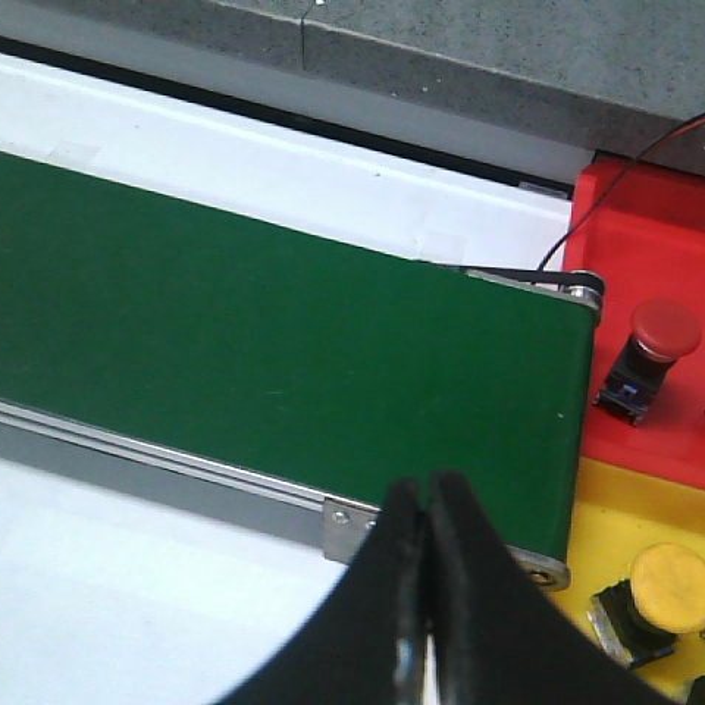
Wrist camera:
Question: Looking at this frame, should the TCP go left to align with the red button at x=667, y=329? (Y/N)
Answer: N

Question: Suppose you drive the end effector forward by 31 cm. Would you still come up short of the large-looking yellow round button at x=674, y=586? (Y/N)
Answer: N

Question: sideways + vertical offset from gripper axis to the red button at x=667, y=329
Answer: 12.7 cm right; 6.2 cm down

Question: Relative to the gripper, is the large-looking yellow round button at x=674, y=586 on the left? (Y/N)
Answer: N

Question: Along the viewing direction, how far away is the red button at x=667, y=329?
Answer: 38.8 cm

